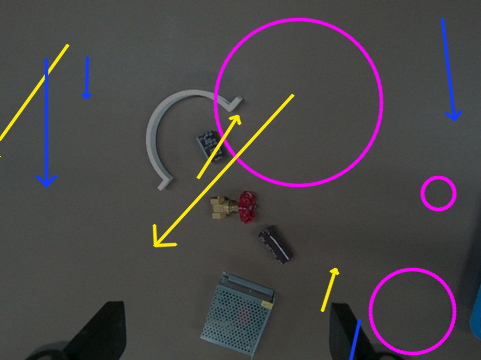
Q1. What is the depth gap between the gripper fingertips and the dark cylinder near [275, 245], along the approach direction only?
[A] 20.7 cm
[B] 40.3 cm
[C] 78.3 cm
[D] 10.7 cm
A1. B

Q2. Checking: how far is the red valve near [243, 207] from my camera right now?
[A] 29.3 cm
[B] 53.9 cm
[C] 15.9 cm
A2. B

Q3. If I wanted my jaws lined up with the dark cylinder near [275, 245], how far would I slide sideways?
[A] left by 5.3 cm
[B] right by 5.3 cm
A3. B

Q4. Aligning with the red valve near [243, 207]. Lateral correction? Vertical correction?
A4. Right by 0.0 cm, then up by 0.4 cm.

